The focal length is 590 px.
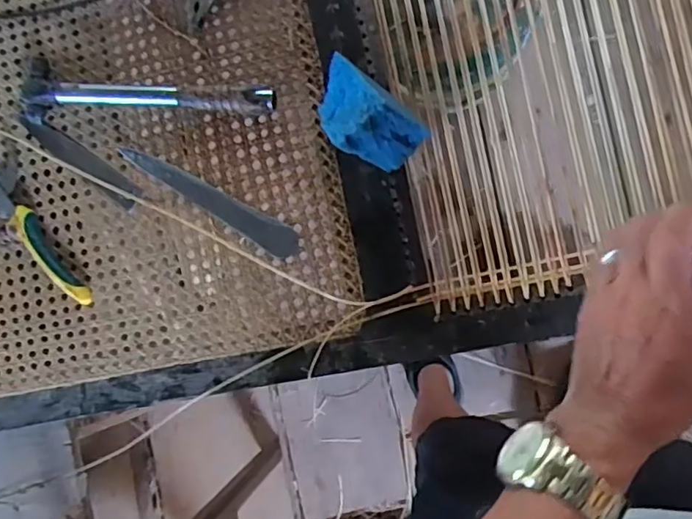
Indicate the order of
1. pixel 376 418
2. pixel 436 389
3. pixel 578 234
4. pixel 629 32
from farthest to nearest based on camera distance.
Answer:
pixel 376 418 → pixel 436 389 → pixel 578 234 → pixel 629 32

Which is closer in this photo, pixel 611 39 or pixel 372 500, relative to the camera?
pixel 611 39

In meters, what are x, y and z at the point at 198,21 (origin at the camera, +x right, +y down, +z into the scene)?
(-0.134, -0.216, 0.540)

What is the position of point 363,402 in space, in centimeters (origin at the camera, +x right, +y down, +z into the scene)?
(3.9, 31.1, 127.4)

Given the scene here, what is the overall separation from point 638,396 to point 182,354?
0.37 m

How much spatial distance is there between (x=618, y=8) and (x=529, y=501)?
1.101 feet

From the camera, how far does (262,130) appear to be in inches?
21.12

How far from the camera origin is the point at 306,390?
1315 millimetres

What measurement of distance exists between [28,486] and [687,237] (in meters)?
0.69

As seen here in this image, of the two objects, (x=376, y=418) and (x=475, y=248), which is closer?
(x=475, y=248)

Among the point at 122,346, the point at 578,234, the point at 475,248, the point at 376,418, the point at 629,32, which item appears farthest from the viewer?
the point at 376,418

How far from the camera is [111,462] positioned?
138.4 centimetres

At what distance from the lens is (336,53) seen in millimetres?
518

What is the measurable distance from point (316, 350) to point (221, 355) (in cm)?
8.7

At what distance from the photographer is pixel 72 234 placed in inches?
22.00

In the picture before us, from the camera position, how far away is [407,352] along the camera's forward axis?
51.2 cm

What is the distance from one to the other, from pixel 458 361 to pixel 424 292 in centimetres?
76.9

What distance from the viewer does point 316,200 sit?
524 mm

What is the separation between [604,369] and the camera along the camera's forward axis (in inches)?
13.76

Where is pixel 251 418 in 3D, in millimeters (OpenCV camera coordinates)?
(-209, 353, 1318)

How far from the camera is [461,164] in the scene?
1.629 feet

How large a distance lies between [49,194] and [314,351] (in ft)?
0.95

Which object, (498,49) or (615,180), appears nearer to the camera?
(615,180)
